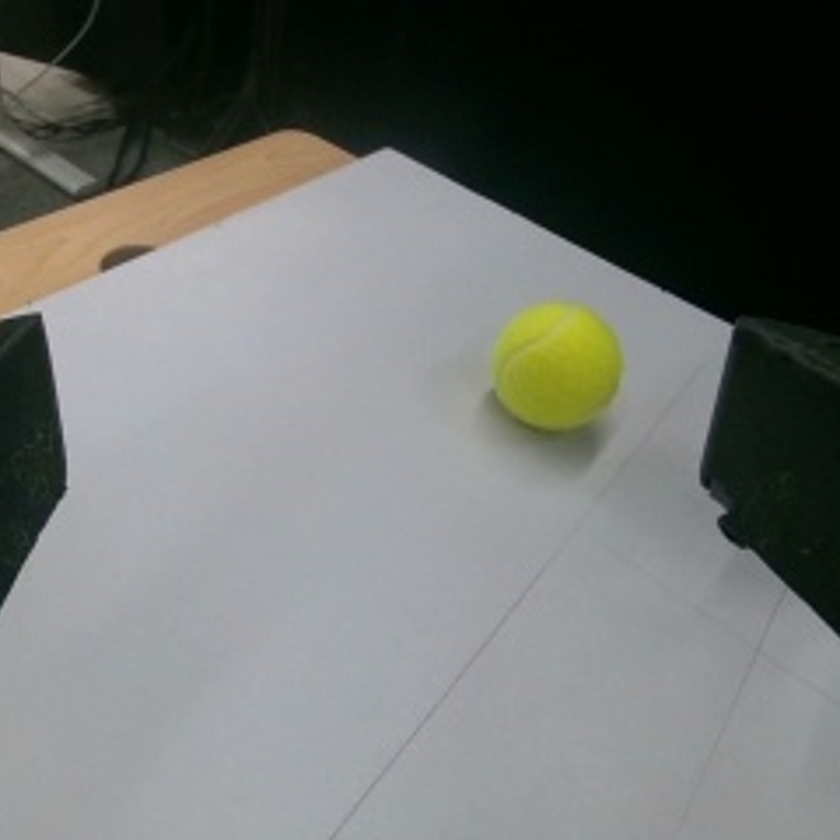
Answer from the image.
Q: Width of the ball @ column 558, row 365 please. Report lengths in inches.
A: Roughly 2.6 in.
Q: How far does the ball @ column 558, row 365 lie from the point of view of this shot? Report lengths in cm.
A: Estimated at 37.2 cm.
